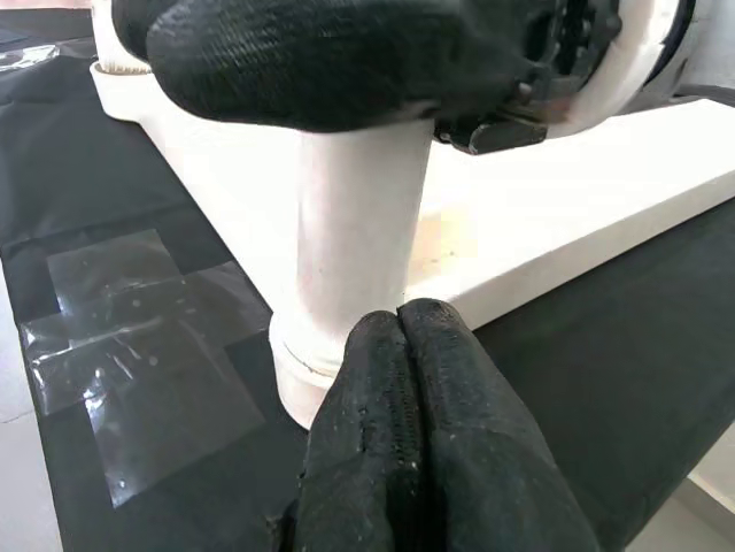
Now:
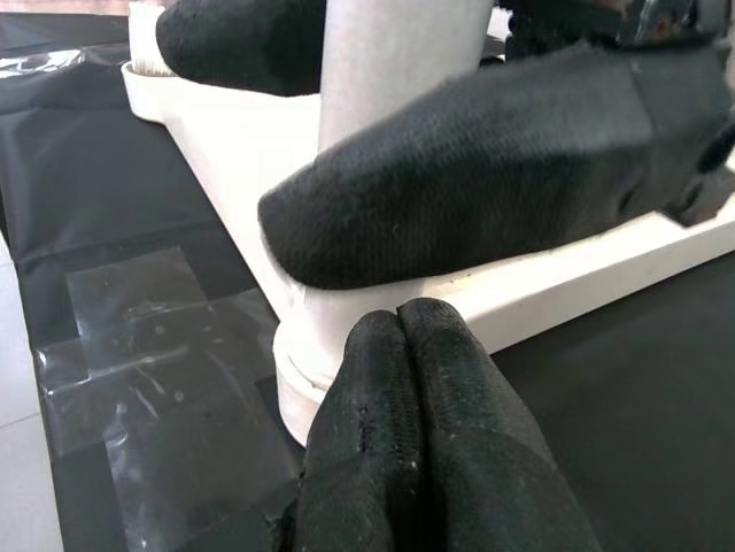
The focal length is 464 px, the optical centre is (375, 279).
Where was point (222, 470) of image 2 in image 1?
[193, 422]
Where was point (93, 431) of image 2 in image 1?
[75, 393]
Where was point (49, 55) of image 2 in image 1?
[25, 51]
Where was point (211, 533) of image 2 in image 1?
[183, 473]
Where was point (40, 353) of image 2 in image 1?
[25, 327]
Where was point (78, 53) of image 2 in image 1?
[53, 48]
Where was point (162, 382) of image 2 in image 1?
[138, 349]
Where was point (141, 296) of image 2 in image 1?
[118, 274]
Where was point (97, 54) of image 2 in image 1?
[71, 48]
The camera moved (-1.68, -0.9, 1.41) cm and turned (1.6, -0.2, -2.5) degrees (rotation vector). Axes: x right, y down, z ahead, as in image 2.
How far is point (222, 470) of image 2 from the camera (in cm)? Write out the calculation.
Same point in image 1: (193, 422)
Lens distortion: small
With the camera's turn undone = (193, 422) rotated by (-1.6, 0.2, 2.5) degrees = (187, 428)
Parallax in y = 428 − 470 = -42 px
Pixels from centre = 428 − 279 = 149 px
Depth = (focal length × move down − pixels from centre × move ahead) / parallax = (464 × (-0.9) − 149 × 1.41) / (-42) = (-417.6 − 210.09) / (-42) = -627.69 / (-42) = 14.9 cm
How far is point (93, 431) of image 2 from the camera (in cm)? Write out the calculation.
Same point in image 1: (75, 393)
Lens distortion: small
With the camera's turn undone = (75, 393) rotated by (-1.6, 0.2, 2.5) degrees = (70, 393)
Parallax in y = 393 − 431 = -38 px
Pixels from centre = 393 − 279 = 114 px
Depth = (focal length × move down − pixels from centre × move ahead) / parallax = (464 × (-0.9) − 114 × 1.41) / (-38) = (-417.6 − 160.74) / (-38) = -578.34 / (-38) = 15.2 cm
